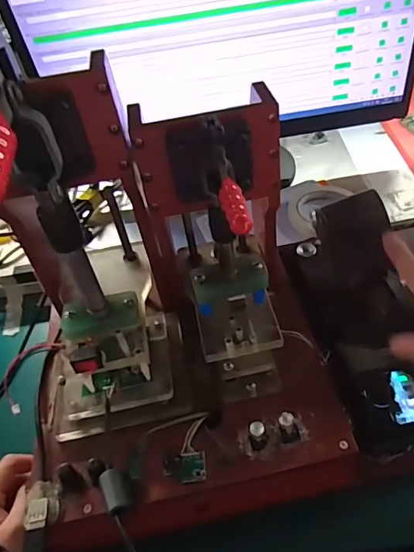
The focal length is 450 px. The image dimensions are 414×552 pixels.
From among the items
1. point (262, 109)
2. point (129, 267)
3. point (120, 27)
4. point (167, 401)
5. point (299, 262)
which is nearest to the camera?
point (262, 109)

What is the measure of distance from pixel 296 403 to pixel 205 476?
0.302 feet

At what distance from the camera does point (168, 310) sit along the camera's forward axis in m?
0.442

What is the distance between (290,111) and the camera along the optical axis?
0.624 meters

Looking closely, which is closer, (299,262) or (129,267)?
(129,267)

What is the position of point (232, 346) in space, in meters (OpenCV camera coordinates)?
(0.022, 0.059, 0.374)

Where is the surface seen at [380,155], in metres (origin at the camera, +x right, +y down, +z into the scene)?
(0.271, -0.187, 0.678)

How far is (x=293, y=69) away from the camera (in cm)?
58.3

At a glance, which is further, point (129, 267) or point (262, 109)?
point (129, 267)

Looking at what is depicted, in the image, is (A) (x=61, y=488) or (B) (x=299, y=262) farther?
(B) (x=299, y=262)

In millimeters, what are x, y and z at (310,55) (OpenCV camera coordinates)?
(135, -285, 568)

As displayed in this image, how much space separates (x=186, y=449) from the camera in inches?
13.93

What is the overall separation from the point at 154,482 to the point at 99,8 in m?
0.505

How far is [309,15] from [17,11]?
337 mm

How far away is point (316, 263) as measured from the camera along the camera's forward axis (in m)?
0.493

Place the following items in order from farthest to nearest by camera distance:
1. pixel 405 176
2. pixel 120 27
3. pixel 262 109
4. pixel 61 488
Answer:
pixel 405 176 → pixel 120 27 → pixel 61 488 → pixel 262 109

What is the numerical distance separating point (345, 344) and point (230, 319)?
119 millimetres

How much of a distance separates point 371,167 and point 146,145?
46.3 cm

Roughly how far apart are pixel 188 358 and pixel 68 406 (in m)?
0.109

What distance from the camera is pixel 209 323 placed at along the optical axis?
0.390 meters

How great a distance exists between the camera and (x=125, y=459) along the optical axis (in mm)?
353

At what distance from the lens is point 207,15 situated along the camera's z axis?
21.19 inches

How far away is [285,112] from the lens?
625mm
